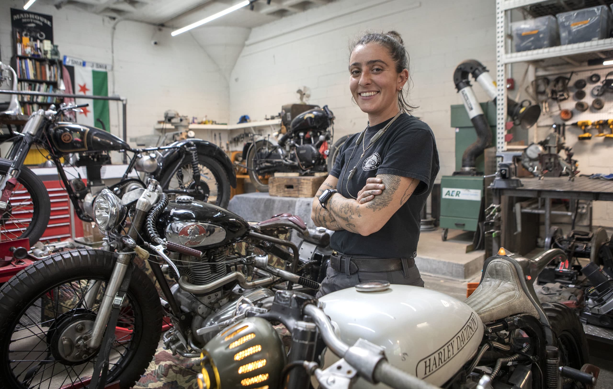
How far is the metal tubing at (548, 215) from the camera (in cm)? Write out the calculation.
Edges: (548, 197), (546, 236)
Actual span ≈ 29.4 cm
Span in the image = sqrt((548 - 546)^2 + (236 - 197)^2) = 39 px
Focal length ≈ 400 px
Distance = focal length * actual span / span in the image = 400 * 29.4 / 39 = 301.5 cm
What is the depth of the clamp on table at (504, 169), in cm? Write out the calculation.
Edges: (506, 151), (506, 188)
Actual span ≈ 25.6 cm
Span in the image = 188 - 151 = 37 px
Distance = focal length * actual span / span in the image = 400 * 25.6 / 37 = 276.8 cm
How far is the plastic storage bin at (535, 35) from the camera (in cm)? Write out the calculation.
Edges: (512, 36), (558, 29)
Actual span ≈ 37.8 cm
Span in the image = sqrt((558 - 512)^2 + (36 - 29)^2) = 47 px
Distance = focal length * actual span / span in the image = 400 * 37.8 / 47 = 321.7 cm
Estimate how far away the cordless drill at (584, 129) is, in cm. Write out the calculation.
Edges: (582, 120), (582, 140)
Actual span ≈ 20.9 cm
Span in the image = 140 - 120 = 20 px
Distance = focal length * actual span / span in the image = 400 * 20.9 / 20 = 418.0 cm
